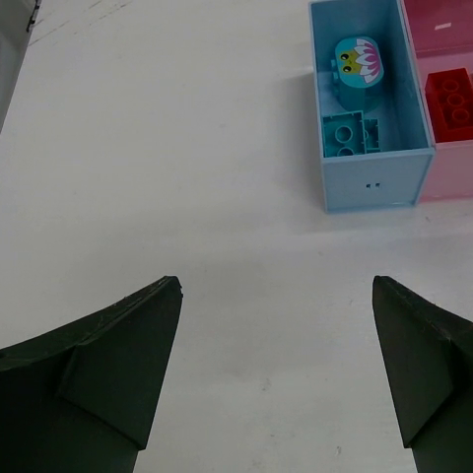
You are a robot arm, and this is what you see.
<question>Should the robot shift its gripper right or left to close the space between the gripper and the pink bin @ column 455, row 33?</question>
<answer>Right.</answer>
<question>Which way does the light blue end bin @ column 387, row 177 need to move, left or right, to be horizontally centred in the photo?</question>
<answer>Left.</answer>
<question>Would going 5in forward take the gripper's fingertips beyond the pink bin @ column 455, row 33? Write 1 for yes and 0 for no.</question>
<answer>0</answer>
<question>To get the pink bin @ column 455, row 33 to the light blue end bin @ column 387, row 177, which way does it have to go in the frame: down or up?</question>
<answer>Down.</answer>
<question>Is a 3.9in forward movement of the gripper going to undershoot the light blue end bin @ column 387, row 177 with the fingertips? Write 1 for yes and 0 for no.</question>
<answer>1</answer>
